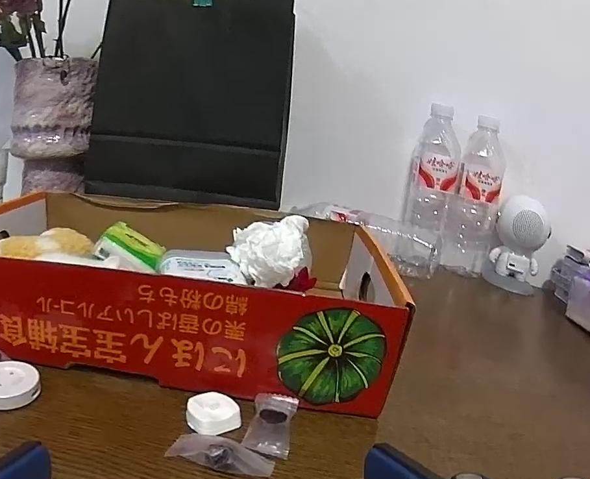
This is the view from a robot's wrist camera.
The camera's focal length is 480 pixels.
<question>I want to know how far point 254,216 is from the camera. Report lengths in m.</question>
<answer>0.471 m.</answer>
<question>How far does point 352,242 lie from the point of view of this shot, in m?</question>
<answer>0.477 m.</answer>
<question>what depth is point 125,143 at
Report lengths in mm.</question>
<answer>598 mm.</answer>
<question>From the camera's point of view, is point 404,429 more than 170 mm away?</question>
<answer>Yes.</answer>
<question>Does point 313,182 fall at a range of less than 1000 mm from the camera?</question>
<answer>Yes.</answer>
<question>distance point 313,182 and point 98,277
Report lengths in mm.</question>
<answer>497 mm.</answer>
